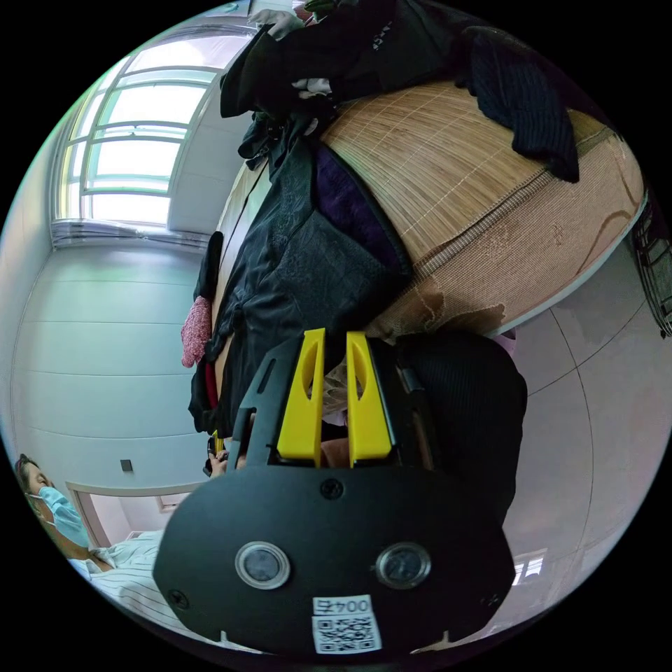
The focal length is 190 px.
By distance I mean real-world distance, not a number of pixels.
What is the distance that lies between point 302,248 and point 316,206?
0.223ft

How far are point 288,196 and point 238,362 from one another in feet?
1.349

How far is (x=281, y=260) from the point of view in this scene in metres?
0.291

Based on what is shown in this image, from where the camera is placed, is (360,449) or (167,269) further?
(167,269)

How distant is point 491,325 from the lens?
0.185 metres

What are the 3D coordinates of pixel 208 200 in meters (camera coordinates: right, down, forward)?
(-1.525, -1.659, 1.656)

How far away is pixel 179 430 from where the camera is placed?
1.340m

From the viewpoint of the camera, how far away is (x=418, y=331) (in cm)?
18.5

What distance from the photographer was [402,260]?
0.469 ft

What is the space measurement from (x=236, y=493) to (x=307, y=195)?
337 mm

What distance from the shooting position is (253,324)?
0.363 metres

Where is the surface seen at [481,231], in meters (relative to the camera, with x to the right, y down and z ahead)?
(0.100, -0.075, 0.100)

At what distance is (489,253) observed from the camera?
11.1 cm

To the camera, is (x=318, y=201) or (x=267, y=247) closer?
(x=318, y=201)

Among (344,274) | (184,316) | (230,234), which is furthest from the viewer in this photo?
(184,316)

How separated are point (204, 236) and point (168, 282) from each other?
77.2cm

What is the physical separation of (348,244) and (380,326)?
82 mm

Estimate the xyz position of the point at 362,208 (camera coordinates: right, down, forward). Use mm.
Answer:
(26, -135, 173)

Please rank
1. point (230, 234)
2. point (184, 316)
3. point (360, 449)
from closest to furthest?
point (360, 449), point (230, 234), point (184, 316)

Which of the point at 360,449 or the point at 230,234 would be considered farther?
the point at 230,234

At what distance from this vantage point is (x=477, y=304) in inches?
5.91

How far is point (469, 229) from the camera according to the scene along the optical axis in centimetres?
10.6
